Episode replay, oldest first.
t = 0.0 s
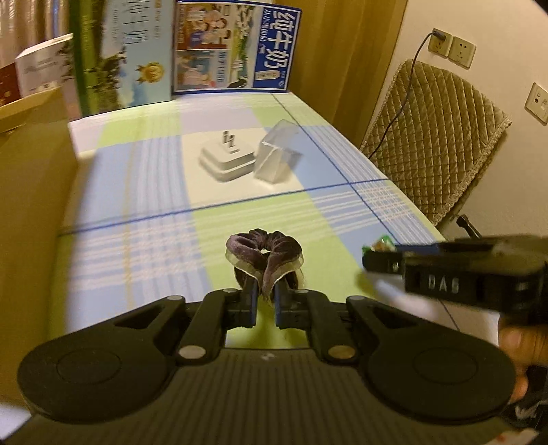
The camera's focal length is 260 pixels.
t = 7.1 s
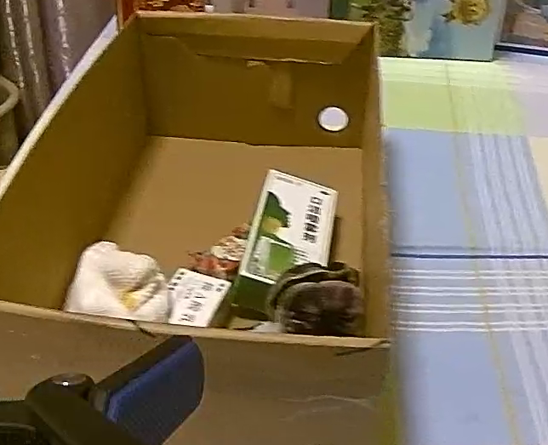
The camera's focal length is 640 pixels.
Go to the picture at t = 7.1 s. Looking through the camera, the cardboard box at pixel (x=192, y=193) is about 547 millimetres away.
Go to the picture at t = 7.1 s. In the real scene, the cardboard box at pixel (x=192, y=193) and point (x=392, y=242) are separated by 176 millimetres, point to point.
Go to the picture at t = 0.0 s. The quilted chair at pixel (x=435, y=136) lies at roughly 630 millimetres from the camera.
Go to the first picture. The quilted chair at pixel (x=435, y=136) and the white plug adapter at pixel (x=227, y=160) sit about 670 millimetres from each other.
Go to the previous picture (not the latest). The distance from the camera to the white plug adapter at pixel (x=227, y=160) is 309 millimetres.
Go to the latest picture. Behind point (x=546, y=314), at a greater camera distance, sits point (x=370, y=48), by 78 millimetres.
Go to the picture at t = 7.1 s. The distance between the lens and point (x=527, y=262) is 479 millimetres.
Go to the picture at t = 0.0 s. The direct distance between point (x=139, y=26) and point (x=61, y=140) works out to 279 millimetres.
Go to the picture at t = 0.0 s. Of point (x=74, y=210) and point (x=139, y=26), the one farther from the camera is point (x=139, y=26).
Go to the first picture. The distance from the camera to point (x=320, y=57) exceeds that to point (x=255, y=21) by 219 millimetres.
